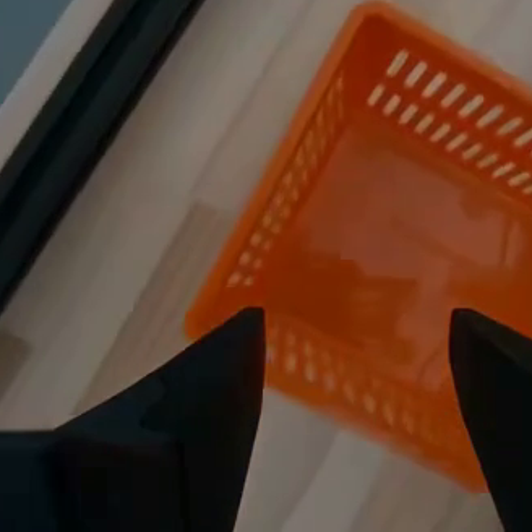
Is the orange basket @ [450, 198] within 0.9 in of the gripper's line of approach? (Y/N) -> N
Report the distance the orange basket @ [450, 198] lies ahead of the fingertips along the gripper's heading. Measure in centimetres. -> It's 10.3 cm.
